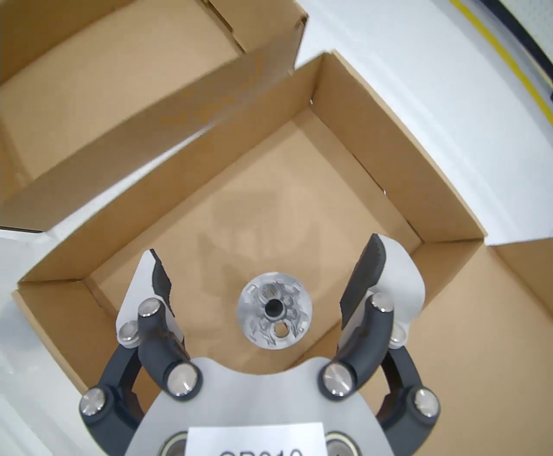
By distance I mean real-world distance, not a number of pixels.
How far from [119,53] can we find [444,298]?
0.405m

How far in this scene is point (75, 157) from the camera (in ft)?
0.476

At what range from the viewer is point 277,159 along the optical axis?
226 millimetres

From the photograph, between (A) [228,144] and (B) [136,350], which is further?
(A) [228,144]

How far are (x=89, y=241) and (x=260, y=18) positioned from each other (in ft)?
0.848

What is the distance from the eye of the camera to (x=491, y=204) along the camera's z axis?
0.878ft

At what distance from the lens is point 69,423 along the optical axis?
183 mm

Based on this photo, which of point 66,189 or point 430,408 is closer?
point 430,408

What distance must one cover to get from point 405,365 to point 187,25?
1.191ft

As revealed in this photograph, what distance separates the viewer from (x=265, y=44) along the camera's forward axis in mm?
162

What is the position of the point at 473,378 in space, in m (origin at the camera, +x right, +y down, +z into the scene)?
(0.143, 0.106, 0.133)

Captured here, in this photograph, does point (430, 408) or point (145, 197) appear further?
point (145, 197)

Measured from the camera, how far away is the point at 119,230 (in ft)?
0.594

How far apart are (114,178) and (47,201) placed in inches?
2.14

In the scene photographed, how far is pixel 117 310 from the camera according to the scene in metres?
0.197

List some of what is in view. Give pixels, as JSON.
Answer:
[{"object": "round metal hub", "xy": [274, 315]}]

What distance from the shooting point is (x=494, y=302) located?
14.5 cm

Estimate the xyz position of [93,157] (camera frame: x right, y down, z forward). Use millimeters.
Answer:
(-138, -54, 156)
